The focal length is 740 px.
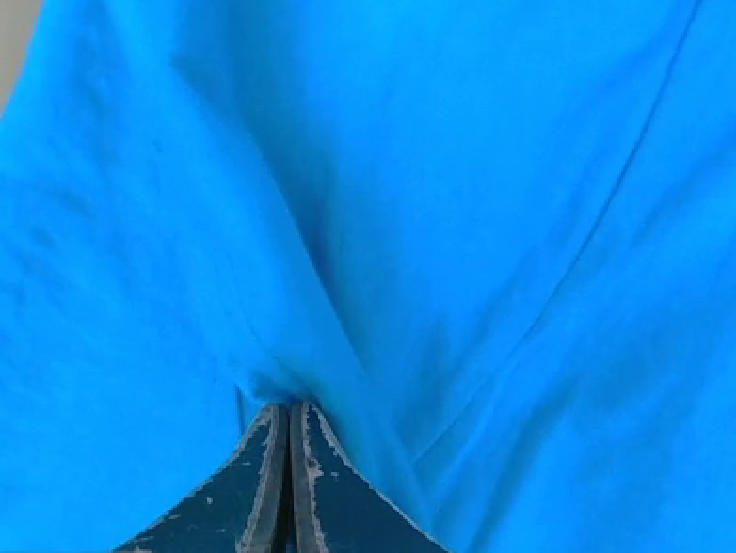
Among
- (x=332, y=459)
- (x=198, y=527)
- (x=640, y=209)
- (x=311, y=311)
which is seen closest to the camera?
(x=198, y=527)

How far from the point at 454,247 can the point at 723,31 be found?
0.248 feet

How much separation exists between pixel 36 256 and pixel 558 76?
0.13 metres

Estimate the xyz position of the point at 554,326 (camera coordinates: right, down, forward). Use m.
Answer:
(0.041, 0.011, 0.168)

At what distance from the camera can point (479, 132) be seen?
17.3 centimetres

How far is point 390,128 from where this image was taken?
0.567 feet

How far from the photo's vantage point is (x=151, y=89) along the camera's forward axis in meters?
0.16

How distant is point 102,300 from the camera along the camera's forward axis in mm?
169

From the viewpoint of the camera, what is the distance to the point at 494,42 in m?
0.17

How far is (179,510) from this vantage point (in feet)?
0.29

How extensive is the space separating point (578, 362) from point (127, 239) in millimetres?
107

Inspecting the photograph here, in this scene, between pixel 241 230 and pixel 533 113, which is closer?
pixel 241 230

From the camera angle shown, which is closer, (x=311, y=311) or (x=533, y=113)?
(x=311, y=311)

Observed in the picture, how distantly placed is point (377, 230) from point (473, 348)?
0.113ft

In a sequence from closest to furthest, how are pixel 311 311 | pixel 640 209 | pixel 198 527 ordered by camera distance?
pixel 198 527 < pixel 311 311 < pixel 640 209

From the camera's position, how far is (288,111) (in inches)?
6.80

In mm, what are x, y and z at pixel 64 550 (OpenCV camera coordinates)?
(-72, 66, 167)

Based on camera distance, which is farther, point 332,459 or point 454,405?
point 454,405

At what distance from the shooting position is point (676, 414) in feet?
0.54

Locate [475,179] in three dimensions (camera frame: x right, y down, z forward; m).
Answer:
(0.024, -0.022, 0.173)

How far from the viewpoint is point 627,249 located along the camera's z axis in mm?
168

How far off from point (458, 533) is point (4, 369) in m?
0.11
